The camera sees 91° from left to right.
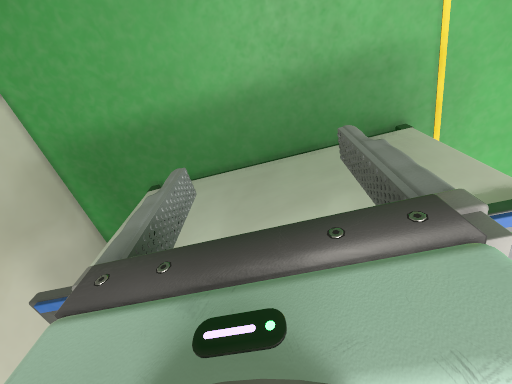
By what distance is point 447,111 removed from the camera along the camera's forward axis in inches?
51.47

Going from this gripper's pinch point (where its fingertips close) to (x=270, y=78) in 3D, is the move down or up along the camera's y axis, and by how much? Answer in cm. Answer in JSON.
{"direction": "up", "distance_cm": 53.7}

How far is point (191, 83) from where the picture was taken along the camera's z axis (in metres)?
1.255

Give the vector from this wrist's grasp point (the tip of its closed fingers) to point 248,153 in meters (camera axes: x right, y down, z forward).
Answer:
(-0.047, -0.197, 1.246)

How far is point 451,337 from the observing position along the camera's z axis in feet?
0.130

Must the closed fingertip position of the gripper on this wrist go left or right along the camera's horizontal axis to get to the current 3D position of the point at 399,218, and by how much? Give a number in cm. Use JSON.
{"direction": "right", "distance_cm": 3.3}

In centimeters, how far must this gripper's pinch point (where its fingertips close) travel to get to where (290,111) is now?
121.2

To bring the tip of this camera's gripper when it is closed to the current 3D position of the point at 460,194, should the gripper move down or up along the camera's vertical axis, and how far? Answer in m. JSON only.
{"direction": "down", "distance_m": 0.022}

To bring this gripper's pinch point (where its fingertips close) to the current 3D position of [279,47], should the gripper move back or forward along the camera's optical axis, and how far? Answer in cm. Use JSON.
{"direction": "forward", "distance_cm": 99.1}

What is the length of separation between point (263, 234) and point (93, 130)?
1.613 metres

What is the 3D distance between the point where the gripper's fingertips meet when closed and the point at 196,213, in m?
0.951

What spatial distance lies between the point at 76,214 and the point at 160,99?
36.31 inches

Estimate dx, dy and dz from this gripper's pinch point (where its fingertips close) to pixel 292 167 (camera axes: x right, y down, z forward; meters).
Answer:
(0.174, -0.099, 1.050)

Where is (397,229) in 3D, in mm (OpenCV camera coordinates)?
(35, 9, 63)

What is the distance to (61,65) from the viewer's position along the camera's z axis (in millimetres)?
1222

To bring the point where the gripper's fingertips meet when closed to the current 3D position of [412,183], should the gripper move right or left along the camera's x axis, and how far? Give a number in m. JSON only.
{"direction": "right", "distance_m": 0.054}

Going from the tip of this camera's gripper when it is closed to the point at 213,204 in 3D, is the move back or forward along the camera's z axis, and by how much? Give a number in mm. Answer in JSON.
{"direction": "forward", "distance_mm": 937}

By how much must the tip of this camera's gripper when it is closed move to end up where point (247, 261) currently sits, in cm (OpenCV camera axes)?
(-0.7, 4.0, -11.7)

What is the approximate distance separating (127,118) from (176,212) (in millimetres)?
1405

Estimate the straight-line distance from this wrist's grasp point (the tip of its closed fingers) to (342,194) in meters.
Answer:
0.804
